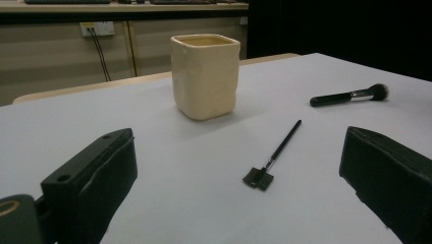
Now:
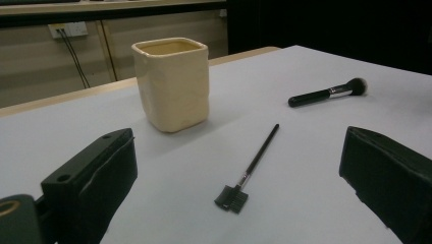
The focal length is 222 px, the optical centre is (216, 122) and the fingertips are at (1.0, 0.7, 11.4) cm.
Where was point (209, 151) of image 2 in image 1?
[235, 139]
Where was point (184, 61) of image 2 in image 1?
[219, 53]
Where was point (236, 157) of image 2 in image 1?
[261, 145]
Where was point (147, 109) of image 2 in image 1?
[178, 97]
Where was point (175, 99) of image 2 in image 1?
[207, 88]
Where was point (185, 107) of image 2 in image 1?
[216, 97]
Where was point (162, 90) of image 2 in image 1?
[197, 79]
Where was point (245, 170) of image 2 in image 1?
[270, 156]
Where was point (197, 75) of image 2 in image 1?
[229, 68]
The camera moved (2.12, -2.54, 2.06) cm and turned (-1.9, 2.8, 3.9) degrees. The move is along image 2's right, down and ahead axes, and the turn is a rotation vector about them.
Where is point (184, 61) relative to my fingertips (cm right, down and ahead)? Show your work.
In image 1: (219, 53)
Lens distortion: small
With the camera's turn undone = (219, 53) rotated by (1.9, -2.8, -3.9) degrees = (203, 45)
Shift in x = 203 − 184 = 19 px
Pixels from centre = 203 − 216 = -13 px
Depth = (focal length × move right − pixels from centre × move ahead) ÷ shift = (222 × 2.12 − (-13) × 2.06) ÷ 19 = (470.64 − (-26.78)) ÷ 19 = 497.42 ÷ 19 = 26.2 cm
Right of the camera = (x − centre x) × depth ÷ focal length = (184 − 216) × 26.2 ÷ 222 = -3.8 cm
Down from the camera = (y − centre y) × depth ÷ focal length = (61 − 122) × 26.2 ÷ 222 = -7.2 cm
From the fingertips = (right, down, depth) − fingertips = (-3.8, -7.2, 26.2) − (1.0, 0.7, 11.4) = (-4.8, -7.9, 14.8) cm
Is that point where the fingertips would close? no
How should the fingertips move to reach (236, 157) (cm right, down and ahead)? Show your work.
In image 1: (261, 145)
Lens distortion: small
With the camera's turn undone = (261, 145) rotated by (1.9, -2.8, -3.9) degrees = (251, 135)
Shift in y = 135 − 157 = -22 px
Pixels from centre = 135 − 122 = 13 px
Depth = (focal length × move down − pixels from centre × move ahead) ÷ shift = (222 × (-2.54) − 13 × 2.06) ÷ (-22) = (-563.88 − 26.78) ÷ (-22) = -590.66 ÷ (-22) = 26.8 cm
Right of the camera = (x − centre x) × depth ÷ focal length = (236 − 216) × 26.8 ÷ 222 = 2.4 cm
Down from the camera = (y − centre y) × depth ÷ focal length = (157 − 122) × 26.8 ÷ 222 = 4.2 cm
From the fingertips = (right, down, depth) − fingertips = (2.4, 4.2, 26.8) − (1.0, 0.7, 11.4) = (1.4, 3.5, 15.4) cm
Is that point where the fingertips would close? no
